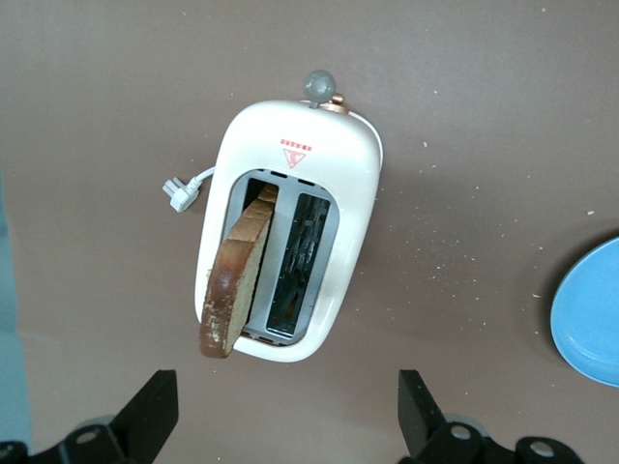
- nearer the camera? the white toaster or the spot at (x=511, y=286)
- the white toaster
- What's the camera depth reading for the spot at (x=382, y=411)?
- roughly 53.4 centimetres
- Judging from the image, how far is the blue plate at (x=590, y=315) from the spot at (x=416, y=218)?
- roughly 23.4 centimetres
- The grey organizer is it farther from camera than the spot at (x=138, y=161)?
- no grey organizer visible
